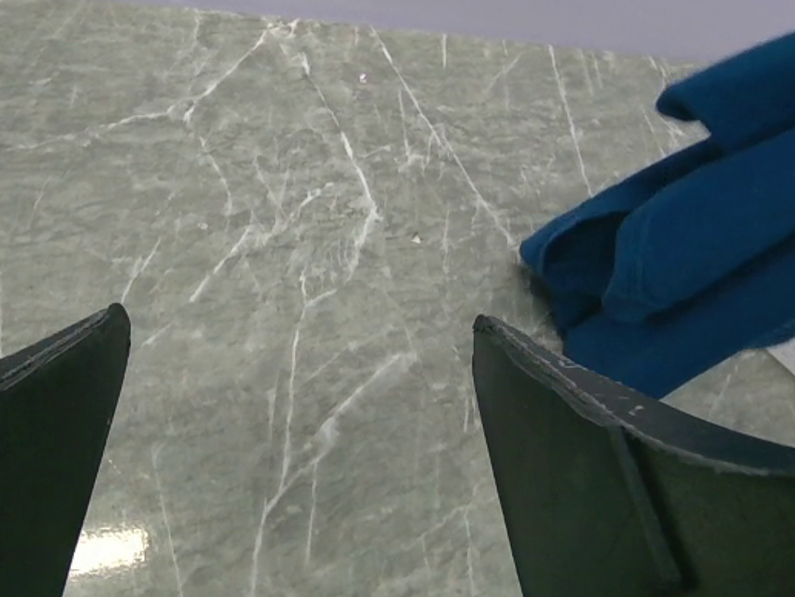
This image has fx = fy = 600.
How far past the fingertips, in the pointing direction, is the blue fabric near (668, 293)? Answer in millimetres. 143 mm
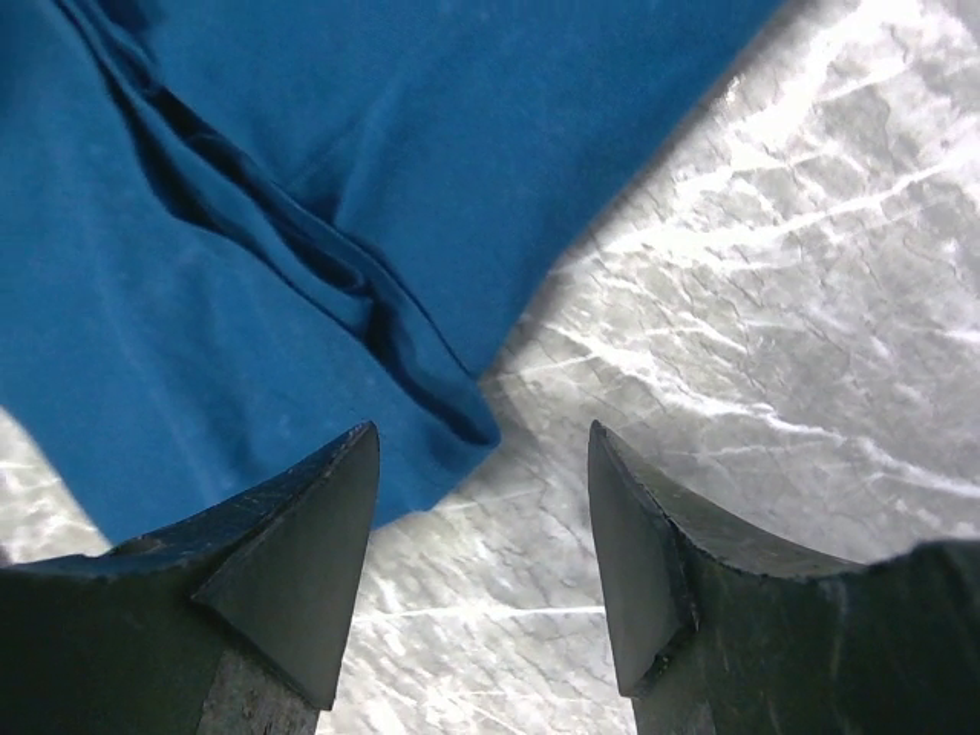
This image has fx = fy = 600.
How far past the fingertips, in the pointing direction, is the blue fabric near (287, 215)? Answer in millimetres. 63 mm
